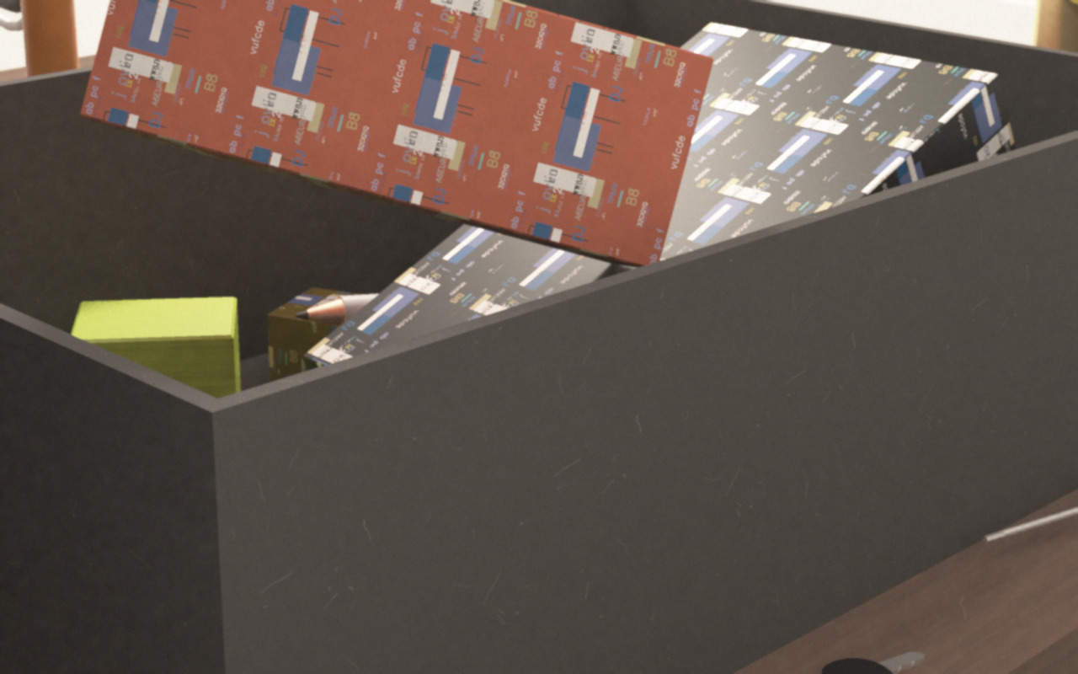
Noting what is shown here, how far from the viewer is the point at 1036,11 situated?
1322mm

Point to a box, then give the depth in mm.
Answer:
(420, 108), 733 mm

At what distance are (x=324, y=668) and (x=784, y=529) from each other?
22.4 cm

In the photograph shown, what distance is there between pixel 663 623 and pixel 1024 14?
5.250 m

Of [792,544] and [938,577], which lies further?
[938,577]

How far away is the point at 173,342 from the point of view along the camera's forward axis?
0.887 meters

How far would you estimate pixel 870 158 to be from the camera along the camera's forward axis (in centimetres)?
89.7

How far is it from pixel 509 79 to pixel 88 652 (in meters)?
0.254

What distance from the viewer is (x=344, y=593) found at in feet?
1.983

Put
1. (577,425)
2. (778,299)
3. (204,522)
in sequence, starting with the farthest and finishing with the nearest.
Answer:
(778,299) → (577,425) → (204,522)

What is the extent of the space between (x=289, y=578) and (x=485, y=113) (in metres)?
0.218

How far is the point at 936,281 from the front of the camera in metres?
0.797

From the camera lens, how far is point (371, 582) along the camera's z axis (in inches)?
24.07

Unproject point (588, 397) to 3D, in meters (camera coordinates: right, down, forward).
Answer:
(0.016, 0.020, 0.662)

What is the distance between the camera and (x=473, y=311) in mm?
907

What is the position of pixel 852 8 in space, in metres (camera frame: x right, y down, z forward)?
(0.894, -0.935, 5.767)

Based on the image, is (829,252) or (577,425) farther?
(829,252)

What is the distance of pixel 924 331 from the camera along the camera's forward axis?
79.9cm
